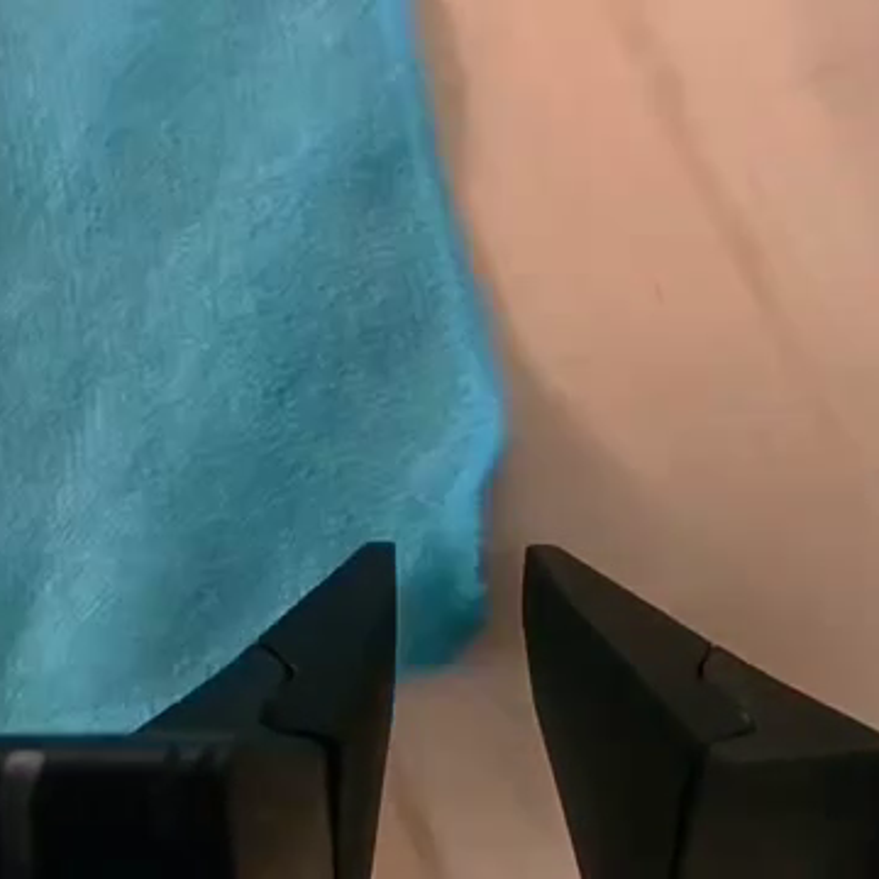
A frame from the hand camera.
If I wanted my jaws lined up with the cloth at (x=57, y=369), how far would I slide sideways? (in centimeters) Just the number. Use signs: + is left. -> 6.4
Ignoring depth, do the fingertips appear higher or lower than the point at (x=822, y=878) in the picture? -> higher
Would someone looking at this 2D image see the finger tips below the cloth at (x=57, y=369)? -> yes
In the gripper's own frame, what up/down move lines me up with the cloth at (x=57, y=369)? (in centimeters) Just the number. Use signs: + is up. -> 2.4
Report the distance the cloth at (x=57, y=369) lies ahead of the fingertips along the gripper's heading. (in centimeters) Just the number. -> 2.4
